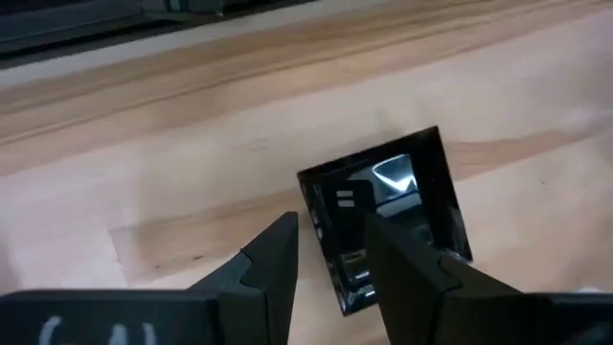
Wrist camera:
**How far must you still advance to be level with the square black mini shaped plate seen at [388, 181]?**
About 2.0 cm along the axis.

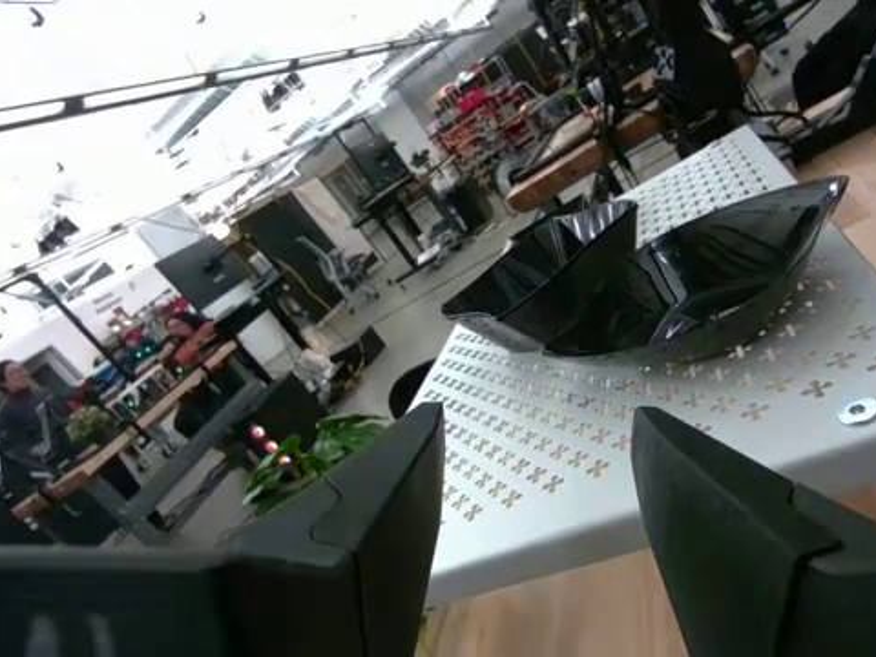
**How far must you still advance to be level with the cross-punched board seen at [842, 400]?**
About 5.6 cm along the axis.

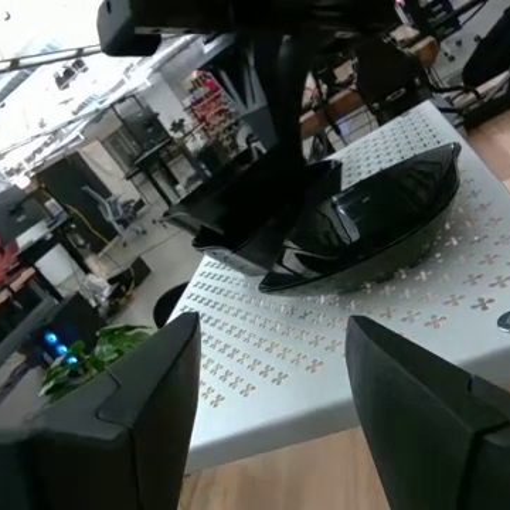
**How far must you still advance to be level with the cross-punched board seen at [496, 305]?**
About 6.2 cm along the axis.

